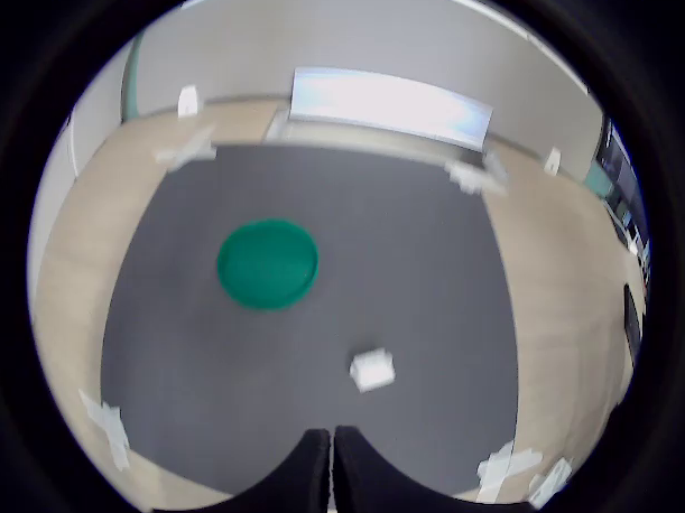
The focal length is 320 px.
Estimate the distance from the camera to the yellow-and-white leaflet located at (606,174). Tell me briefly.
I don't see a yellow-and-white leaflet.
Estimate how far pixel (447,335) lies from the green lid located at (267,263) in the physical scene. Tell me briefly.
Close to 16.1 centimetres.
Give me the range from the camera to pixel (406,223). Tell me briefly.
30.8 centimetres, roughly.
